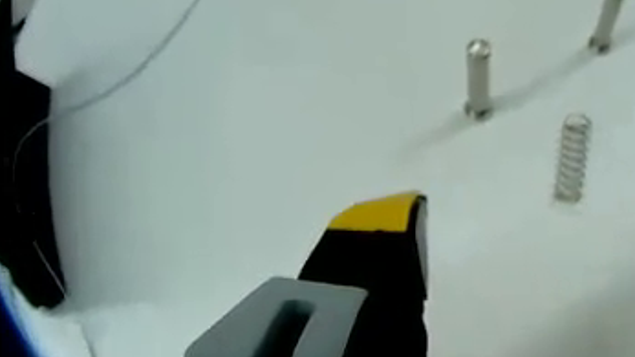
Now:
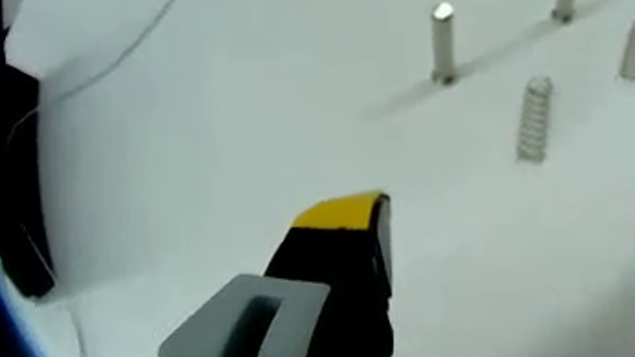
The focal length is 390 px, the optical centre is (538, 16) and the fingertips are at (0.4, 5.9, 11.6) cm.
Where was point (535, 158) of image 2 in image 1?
[572, 198]
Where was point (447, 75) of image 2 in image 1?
[481, 109]
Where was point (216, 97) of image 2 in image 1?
[235, 120]
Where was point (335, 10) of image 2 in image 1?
[361, 32]
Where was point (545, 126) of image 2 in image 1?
[582, 165]
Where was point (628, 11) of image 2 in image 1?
out of view
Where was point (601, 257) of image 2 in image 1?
out of view
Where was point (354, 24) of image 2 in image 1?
[380, 49]
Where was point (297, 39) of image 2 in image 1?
[320, 63]
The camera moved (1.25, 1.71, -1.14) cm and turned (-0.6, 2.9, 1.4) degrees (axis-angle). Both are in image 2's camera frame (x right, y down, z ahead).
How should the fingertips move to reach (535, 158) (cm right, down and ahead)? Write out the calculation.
Match in image 1: (572, 198)
Lens distortion: too large to triangulate
Depth by eye ≈ 20.8 cm
Right of the camera ≈ -0.2 cm
Down from the camera ≈ 8.0 cm
Offset = (right, down, depth) − fingertips = (-0.2, 8.0, 20.8) − (0.4, 5.9, 11.6) = (-0.6, 2.1, 9.2) cm
Would closing now pinch that exact spot? no
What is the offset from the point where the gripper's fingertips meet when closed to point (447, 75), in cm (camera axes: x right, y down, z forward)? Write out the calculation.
Match in image 1: (481, 109)
Lens distortion: small
With the camera's turn undone = (481, 109) rotated by (0.6, -2.9, -1.4) degrees = (463, 107)
Shift in y = 107 − 75 = 32 px
Pixels from centre = 107 − 16 = 91 px
Depth = (focal length × move down − pixels from centre × move ahead) ÷ shift = (390 × 1.71 − 91 × (-1.14)) ÷ 32 = (666.9 − (-103.74)) ÷ 32 = 770.64 ÷ 32 = 24.1 cm
Right of the camera ≈ -5.8 cm
Down from the camera ≈ 3.8 cm
Offset = (right, down, depth) − fingertips = (-5.8, 3.8, 24.1) − (0.4, 5.9, 11.6) = (-6.2, -2.1, 12.5) cm
Would closing now pinch that exact spot? no
